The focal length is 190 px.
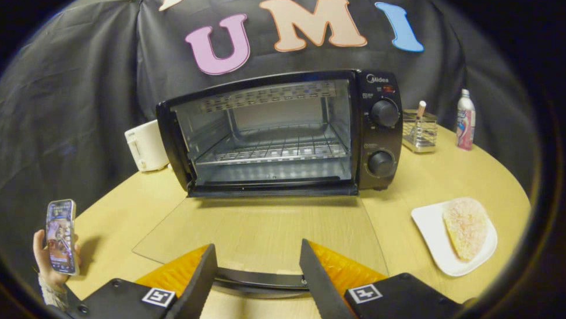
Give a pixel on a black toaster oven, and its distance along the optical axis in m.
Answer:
[287, 130], 0.433 m

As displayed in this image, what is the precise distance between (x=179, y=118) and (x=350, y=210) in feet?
0.923

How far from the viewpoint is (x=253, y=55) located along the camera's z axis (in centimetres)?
61.7

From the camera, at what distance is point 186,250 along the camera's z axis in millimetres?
185

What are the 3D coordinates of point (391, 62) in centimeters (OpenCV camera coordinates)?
(42.2, -42.8, 54.3)

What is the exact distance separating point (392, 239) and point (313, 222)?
0.341 ft

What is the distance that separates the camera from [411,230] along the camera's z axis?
18.6cm

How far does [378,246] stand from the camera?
6.84 inches

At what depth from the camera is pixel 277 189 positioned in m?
0.265

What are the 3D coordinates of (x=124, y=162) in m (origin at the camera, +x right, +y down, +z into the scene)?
(-0.729, 0.002, 0.664)

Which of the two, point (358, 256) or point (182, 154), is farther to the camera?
point (182, 154)

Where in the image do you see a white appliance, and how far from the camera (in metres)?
(147, 146), 0.429 metres

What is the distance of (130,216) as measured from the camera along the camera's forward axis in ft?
0.856

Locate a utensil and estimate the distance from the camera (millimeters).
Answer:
(419, 130), 364 millimeters

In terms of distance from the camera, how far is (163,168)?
476 millimetres

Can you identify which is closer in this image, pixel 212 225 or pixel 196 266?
pixel 196 266

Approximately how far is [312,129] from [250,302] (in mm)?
391

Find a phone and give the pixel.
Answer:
(62,237)

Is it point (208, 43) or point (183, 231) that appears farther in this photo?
point (208, 43)

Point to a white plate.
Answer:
[432, 232]

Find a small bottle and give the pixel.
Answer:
[466,119]

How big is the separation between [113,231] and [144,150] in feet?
0.953

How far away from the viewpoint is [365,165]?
23.6 centimetres
